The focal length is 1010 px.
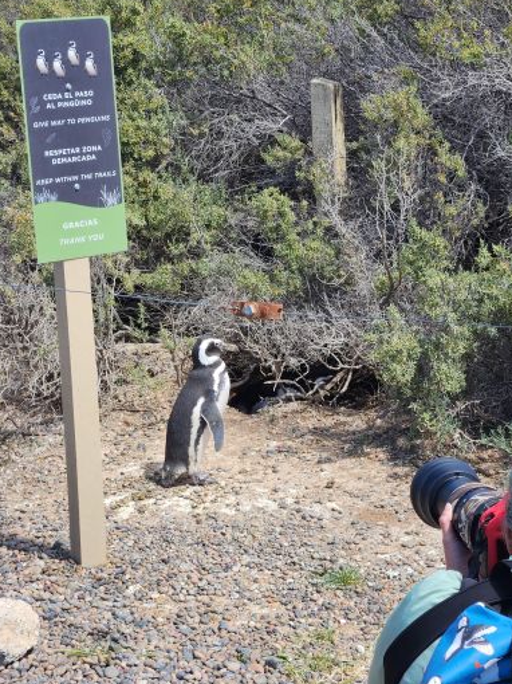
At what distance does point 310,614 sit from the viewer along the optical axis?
4.12 m

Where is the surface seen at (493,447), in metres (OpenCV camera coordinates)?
(1.40, 0.62, 5.90)

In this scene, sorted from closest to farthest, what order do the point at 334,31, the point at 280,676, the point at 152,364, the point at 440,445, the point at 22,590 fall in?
the point at 280,676 < the point at 22,590 < the point at 440,445 < the point at 152,364 < the point at 334,31

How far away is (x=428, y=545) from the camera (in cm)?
475

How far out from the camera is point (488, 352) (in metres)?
6.12

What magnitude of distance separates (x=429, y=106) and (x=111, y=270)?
2.89m

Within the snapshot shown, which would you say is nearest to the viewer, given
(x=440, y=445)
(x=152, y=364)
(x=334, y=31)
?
(x=440, y=445)

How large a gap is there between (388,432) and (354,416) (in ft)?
1.79

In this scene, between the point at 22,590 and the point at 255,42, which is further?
the point at 255,42

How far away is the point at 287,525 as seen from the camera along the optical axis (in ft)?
16.4

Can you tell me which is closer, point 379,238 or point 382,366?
point 382,366

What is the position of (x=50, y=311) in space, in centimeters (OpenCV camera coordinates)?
(-144, -21, 708)

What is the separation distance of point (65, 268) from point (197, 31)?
18.7 ft

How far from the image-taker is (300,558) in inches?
182

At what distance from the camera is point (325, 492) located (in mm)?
5462

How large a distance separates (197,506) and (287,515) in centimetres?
52

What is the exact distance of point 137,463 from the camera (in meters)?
6.11

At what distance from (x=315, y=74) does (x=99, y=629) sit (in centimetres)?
629

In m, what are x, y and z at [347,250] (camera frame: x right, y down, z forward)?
(0.66, -0.66, 7.27)

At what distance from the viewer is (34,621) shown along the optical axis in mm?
3958

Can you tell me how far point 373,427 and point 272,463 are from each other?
0.78 m

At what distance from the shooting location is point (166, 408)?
23.1 ft
